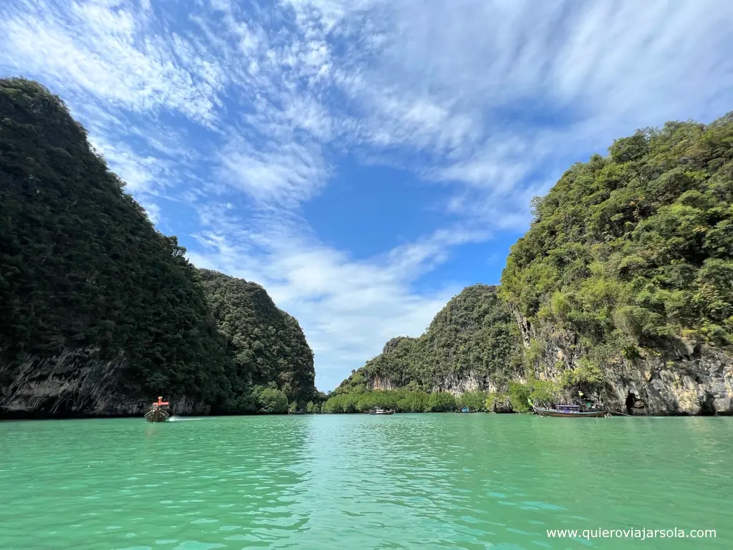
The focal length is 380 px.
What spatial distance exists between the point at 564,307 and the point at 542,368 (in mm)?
11250

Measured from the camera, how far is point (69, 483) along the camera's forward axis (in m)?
8.38

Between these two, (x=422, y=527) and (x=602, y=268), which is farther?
(x=602, y=268)

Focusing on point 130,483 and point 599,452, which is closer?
point 130,483

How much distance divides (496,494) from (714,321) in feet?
103

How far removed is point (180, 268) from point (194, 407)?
21.6 metres

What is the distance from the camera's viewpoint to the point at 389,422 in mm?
42156

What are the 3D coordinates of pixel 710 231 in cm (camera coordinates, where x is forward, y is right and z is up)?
(2897, 2605, 328)

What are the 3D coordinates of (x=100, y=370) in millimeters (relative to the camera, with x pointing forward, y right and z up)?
(41625, -28943, -10401)

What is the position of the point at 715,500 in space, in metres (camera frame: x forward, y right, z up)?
(6.67, 6.09, -3.93)

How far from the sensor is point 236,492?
25.4ft

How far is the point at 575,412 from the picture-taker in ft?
114

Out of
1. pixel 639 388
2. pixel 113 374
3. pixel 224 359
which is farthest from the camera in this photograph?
pixel 224 359

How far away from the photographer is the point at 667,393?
32.3 meters

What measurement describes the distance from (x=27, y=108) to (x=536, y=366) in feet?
227

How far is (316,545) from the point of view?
4.92 metres

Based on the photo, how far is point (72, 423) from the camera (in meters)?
30.7

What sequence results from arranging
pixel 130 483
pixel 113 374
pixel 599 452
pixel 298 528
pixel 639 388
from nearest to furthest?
1. pixel 298 528
2. pixel 130 483
3. pixel 599 452
4. pixel 639 388
5. pixel 113 374

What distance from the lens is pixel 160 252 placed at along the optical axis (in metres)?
58.0

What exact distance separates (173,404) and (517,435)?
4680 cm

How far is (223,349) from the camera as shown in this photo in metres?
74.8

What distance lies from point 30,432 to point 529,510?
26.4 metres

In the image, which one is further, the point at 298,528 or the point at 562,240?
the point at 562,240
